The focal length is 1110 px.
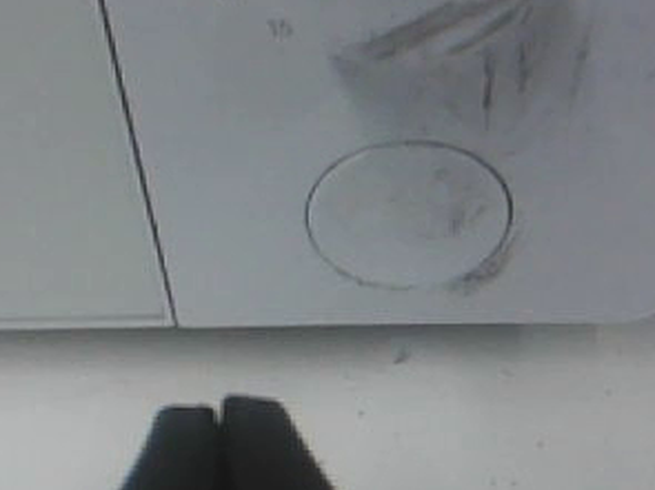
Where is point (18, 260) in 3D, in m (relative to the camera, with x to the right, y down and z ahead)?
(-0.061, 0.003, 0.213)

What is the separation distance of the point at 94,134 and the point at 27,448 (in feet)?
0.24

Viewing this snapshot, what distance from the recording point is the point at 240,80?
0.18m

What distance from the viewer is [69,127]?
190 millimetres

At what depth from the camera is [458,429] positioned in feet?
0.74

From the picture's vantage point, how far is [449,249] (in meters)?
0.20

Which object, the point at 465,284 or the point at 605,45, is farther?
the point at 465,284

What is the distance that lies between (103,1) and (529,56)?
6.7 cm

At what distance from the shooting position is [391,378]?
9.24 inches

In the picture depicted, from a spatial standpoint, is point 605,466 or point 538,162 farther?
point 605,466

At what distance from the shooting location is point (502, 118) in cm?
18.4

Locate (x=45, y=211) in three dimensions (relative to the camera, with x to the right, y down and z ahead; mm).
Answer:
(-53, -6, 204)

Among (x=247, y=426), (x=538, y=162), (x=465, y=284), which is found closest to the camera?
(x=247, y=426)

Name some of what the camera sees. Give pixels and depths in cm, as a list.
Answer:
- round button [407,211]: 19.9 cm

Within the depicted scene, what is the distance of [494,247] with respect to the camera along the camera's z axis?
205 millimetres

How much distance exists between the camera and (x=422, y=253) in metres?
0.21

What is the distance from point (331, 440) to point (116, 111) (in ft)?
0.27

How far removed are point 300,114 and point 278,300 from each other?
0.05 m
